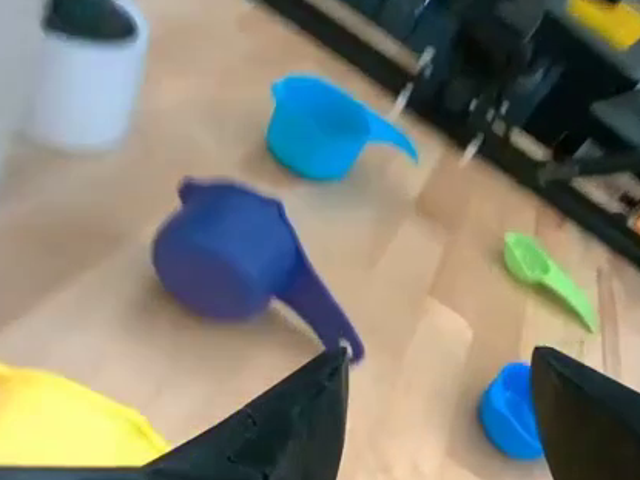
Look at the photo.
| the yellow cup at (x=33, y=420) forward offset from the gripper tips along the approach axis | 3 cm |
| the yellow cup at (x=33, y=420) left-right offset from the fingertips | left by 12 cm |
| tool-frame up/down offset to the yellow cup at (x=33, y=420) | down by 4 cm |
